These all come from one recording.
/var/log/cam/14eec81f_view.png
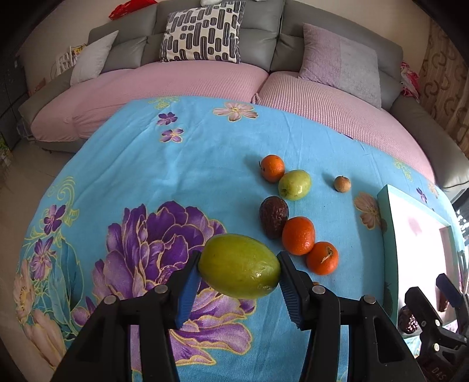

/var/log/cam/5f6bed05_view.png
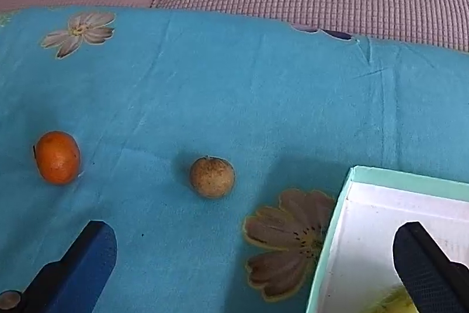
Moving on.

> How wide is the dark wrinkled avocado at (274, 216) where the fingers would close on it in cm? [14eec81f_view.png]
3 cm
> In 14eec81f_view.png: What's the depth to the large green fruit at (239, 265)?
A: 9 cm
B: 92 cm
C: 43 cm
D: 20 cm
A
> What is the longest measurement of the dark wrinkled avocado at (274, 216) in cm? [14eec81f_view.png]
5 cm
